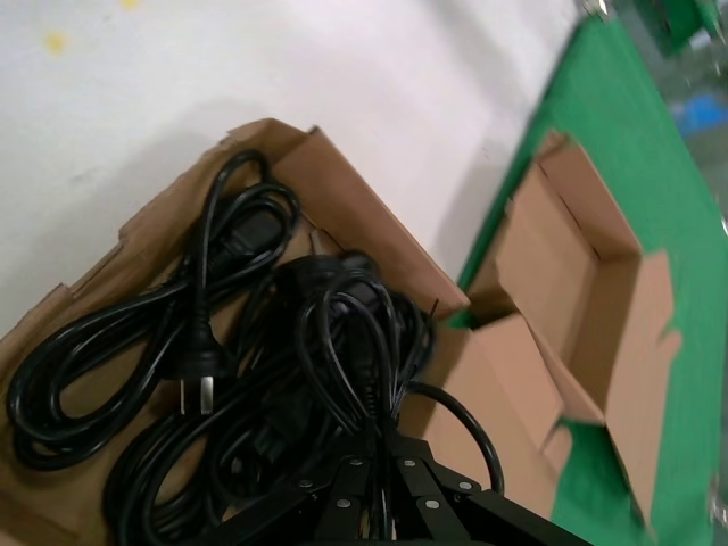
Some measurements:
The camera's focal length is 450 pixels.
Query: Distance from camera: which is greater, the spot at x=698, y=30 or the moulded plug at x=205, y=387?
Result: The spot at x=698, y=30.
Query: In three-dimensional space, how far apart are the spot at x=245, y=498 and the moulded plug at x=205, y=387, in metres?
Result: 0.070 m.
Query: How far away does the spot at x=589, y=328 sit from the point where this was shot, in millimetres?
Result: 529 mm.
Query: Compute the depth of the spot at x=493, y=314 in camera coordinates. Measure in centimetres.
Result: 40.0 cm.
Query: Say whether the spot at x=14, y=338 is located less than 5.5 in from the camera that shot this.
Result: Nope.
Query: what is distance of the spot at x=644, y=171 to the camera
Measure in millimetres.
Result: 759 mm.
